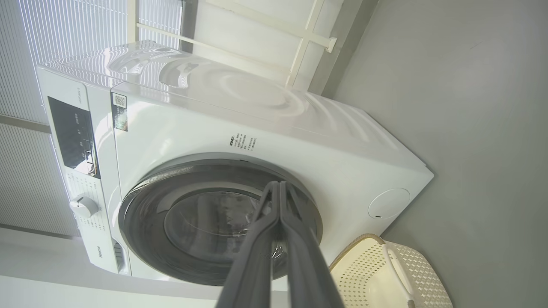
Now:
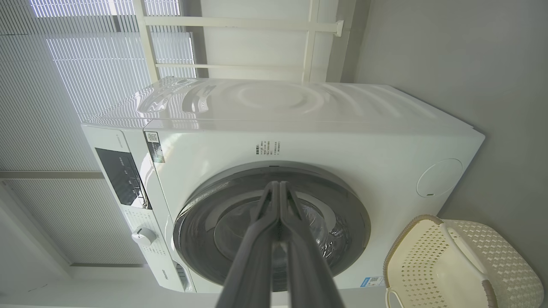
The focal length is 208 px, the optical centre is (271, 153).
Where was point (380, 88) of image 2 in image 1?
[356, 110]
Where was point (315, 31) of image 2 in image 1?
[309, 40]
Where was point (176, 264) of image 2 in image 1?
[115, 243]
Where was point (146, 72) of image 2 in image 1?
[124, 29]
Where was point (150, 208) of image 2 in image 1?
[97, 176]
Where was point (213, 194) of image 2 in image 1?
[174, 176]
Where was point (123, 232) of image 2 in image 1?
[58, 197]
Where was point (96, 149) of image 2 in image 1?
[49, 99]
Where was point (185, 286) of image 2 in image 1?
[120, 268]
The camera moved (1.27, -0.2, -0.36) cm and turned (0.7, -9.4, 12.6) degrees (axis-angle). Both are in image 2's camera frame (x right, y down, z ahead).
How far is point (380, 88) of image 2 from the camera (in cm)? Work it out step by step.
In image 1: (356, 110)
Lens distortion: small
Without the rotation = (356, 110) rotated by (-0.7, 9.4, -12.6) degrees = (386, 86)
Shift in x = 386 - 380 = 6 px, too small to triangulate
Estimated depth ~ 67.1 cm
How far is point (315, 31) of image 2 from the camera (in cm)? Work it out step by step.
In image 1: (309, 40)
Lens distortion: small
Without the rotation = (309, 40) rotated by (-0.7, 9.4, -12.6) degrees = (318, 30)
Shift in x = 318 - 315 = 3 px, too small to triangulate
Estimated depth ~ 98.3 cm
